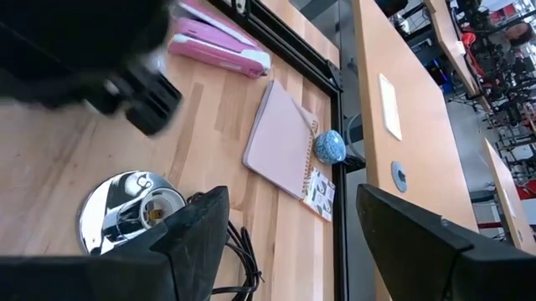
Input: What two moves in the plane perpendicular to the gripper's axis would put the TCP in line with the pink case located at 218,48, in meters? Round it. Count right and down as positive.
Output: [-0.08, -0.06]
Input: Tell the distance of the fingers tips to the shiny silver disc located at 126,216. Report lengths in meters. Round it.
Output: 0.22
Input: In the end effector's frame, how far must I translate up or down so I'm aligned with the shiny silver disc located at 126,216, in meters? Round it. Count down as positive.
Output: 0.10
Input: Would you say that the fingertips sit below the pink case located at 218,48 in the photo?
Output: yes
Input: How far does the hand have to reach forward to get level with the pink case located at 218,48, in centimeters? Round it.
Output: 31
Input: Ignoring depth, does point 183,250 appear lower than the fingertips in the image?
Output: yes
